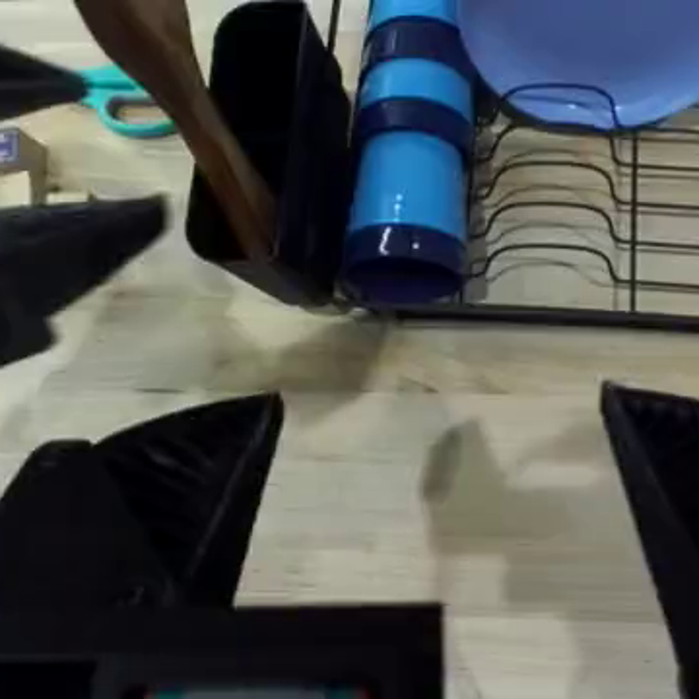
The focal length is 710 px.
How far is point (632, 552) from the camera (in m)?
0.429
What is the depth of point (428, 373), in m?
0.467
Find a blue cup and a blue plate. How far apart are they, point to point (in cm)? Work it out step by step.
Blue cup: pixel (404, 265), depth ≈ 42.7 cm
Blue plate: pixel (653, 51), depth ≈ 43.6 cm
Difference across the image ≈ 20.2 cm
Depth difference = 43.6 - 42.7 = 0.9 cm
Straight-line distance = √(difference across the image² + depth difference²) = √(20.2² + 0.9²) = 20.2 cm
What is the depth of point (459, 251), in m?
0.407
